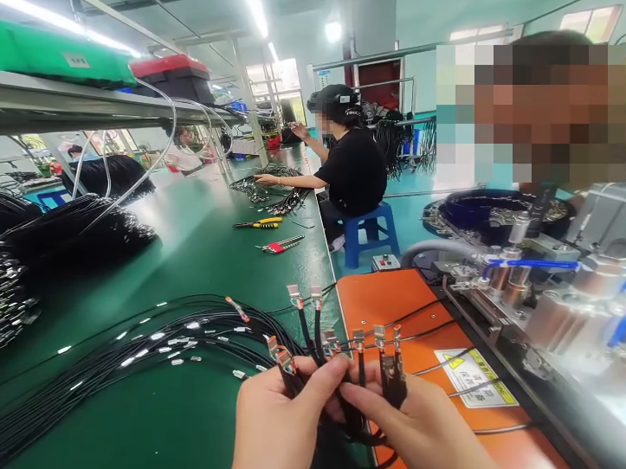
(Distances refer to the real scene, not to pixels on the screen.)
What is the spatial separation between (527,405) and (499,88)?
2.063 ft

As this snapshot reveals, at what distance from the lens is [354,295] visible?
477 millimetres

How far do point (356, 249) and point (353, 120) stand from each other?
0.966m

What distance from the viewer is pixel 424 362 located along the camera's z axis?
0.337 m

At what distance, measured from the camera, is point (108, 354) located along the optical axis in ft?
1.315

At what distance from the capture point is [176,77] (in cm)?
88.4

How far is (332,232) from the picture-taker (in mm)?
2112

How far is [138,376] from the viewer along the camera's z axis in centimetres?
35.2

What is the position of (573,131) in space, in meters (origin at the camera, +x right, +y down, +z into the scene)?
(0.405, -0.213, 0.468)

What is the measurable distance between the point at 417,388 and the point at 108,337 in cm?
52.0

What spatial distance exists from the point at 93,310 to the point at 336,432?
1.915 feet

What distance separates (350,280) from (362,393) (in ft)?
1.072

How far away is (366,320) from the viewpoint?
419 mm

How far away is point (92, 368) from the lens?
37.2 cm

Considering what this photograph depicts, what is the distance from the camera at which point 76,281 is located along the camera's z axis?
0.670 metres

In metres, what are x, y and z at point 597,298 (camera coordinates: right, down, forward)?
(0.221, 0.067, 0.226)

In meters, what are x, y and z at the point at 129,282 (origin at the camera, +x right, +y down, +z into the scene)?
(-0.457, 0.159, 0.647)
